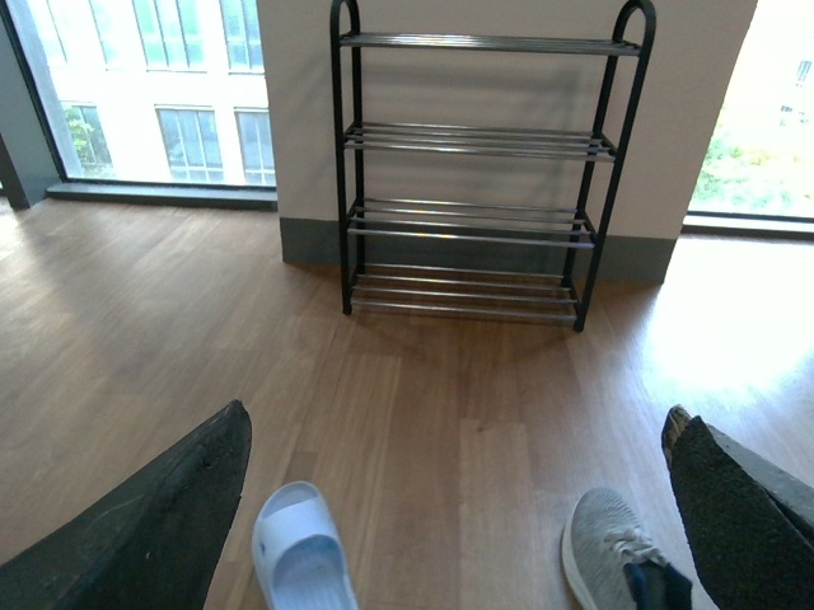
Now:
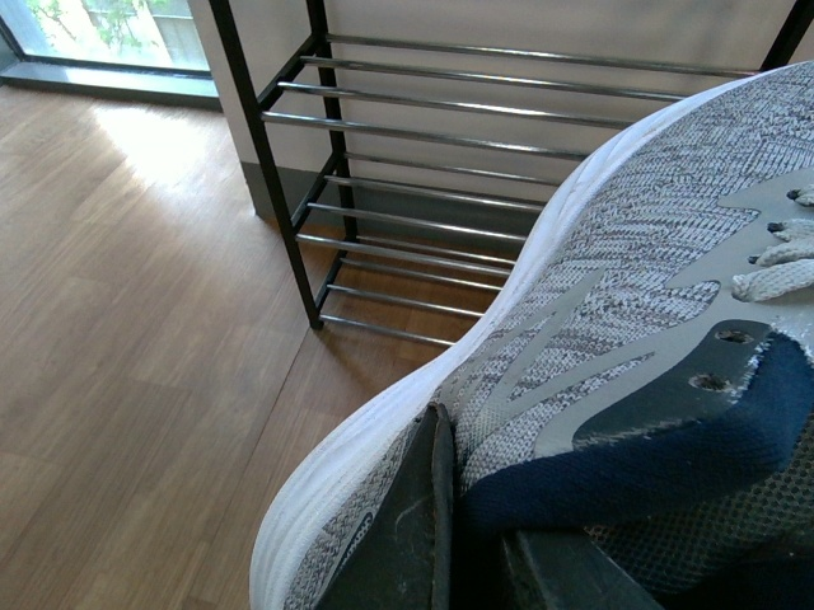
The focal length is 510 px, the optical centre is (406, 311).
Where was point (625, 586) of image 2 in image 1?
on the gripper
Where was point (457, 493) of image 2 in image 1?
on the gripper
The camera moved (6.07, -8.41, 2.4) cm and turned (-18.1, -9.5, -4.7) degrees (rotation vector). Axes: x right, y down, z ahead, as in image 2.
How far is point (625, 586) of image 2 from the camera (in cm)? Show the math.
Match in image 1: it moves with the camera, so can't triangulate
Depth by eye ≈ 5.7 cm
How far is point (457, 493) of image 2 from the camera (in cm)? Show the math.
Match in image 1: it moves with the camera, so can't triangulate
Depth by eye ≈ 7.1 cm
